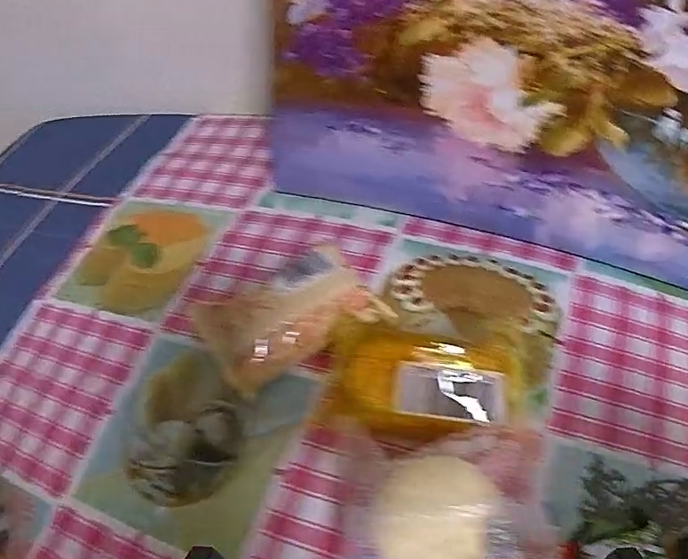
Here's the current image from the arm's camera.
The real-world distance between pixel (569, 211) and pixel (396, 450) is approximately 198 millimetres.
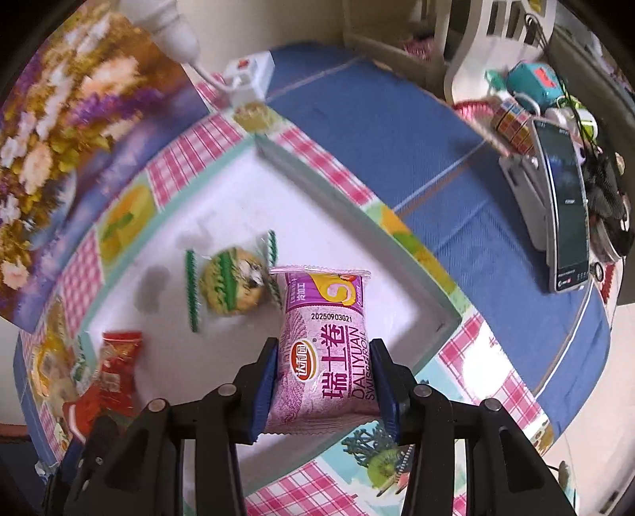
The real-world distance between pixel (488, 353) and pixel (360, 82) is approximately 333 millimetres.
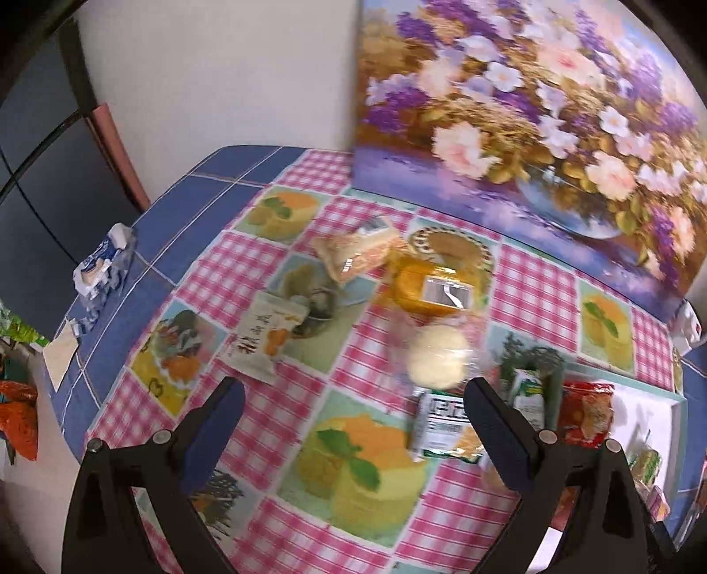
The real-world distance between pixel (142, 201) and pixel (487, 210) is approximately 1613 millimetres.
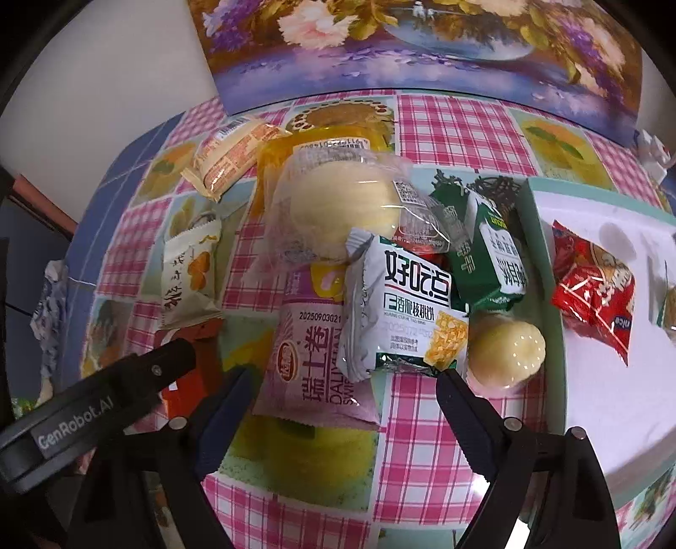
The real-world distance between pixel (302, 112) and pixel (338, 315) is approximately 246 millimetres.
